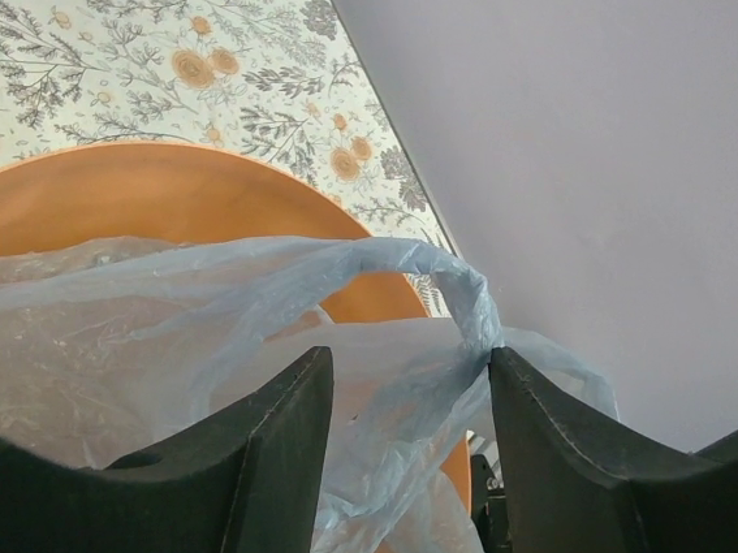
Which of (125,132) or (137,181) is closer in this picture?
(137,181)

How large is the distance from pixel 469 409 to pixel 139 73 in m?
0.460

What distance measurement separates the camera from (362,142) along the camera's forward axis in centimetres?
66.8

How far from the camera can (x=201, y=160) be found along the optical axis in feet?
0.744

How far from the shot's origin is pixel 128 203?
232 mm

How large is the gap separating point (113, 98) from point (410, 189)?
1.137 feet

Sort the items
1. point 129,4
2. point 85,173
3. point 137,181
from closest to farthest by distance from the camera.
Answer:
point 85,173, point 137,181, point 129,4

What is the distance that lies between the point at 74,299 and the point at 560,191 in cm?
60.1

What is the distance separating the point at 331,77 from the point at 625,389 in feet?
1.801

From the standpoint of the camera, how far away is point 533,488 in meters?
0.092

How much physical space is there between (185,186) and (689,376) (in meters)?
0.655

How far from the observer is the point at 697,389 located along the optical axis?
0.659 metres

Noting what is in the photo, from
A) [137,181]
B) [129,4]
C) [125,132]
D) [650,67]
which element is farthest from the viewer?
[650,67]

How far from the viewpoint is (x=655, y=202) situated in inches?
24.38

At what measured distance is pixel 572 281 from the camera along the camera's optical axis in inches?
28.15

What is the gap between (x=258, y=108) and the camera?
575 mm

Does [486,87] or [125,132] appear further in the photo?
[486,87]

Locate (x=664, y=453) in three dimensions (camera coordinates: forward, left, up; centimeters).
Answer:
(7.2, -4.0, -2.4)

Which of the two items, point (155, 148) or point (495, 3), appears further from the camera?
point (495, 3)

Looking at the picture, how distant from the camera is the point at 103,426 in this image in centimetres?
21.3

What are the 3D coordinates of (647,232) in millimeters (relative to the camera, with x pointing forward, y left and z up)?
(636, -331, 53)

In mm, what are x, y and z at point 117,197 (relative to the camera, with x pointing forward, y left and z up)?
(225, 96, 31)

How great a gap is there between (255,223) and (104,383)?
3.80 inches
